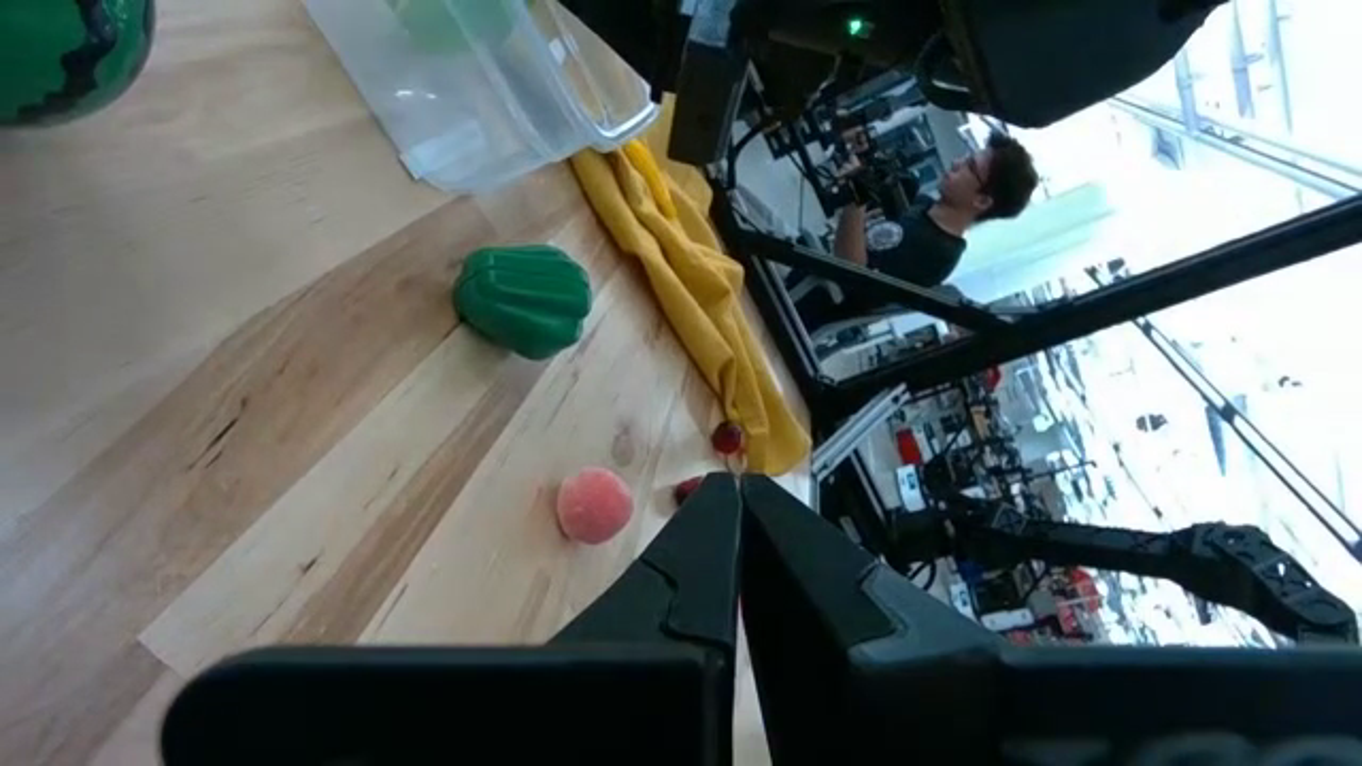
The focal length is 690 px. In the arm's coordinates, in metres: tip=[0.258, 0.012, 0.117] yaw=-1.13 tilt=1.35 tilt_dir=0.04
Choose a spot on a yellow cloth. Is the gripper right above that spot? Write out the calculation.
Yellow cloth: pixel (650, 213)
Where the gripper would land: (211, 679)
Offset right in the picture ≈ 0.132 m
Offset up in the picture ≈ 0.371 m
Picture right, in the arm's axes = (cos(yaw), sin(yaw)) = (cos(-1.13), sin(-1.13)) = (0.427, -0.904)
Picture up, in the arm's axes = (-sin(yaw), cos(yaw)) = (0.904, 0.427)
Move = offset right × picture right + offset up × picture up = 0.132 × (0.427, -0.904) + 0.371 × (0.904, 0.427) = (0.392, 0.039) m
New position = tip + move = (0.258, 0.012) + (0.392, 0.039) = (0.650, 0.051) m
Length of the move = √(0.392² + 0.039²) = 0.394 m
Lined up (within 0.02 m)? 0.394 ≥ 0.02, so no
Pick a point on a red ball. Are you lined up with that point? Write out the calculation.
Red ball: pixel (592, 492)
Where the gripper would land: (211, 679)
Offset right in the picture ≈ 0.110 m
Offset up in the picture ≈ 0.116 m
Picture right, in the arm's axes = (cos(yaw), sin(yaw)) = (cos(-1.13), sin(-1.13)) = (0.427, -0.904)
Picture up, in the arm's axes = (-sin(yaw), cos(yaw)) = (0.904, 0.427)
Move = offset right × picture right + offset up × picture up = 0.110 × (0.427, -0.904) + 0.116 × (0.904, 0.427) = (0.152, -0.050) m
New position = tip + move = (0.258, 0.012) + (0.152, -0.050) = (0.410, -0.038) m
Length of the move = √(0.152² + (-0.050)²) = 0.160 m
Lined up (within 0.02 m)? 0.160 ≥ 0.02, so no
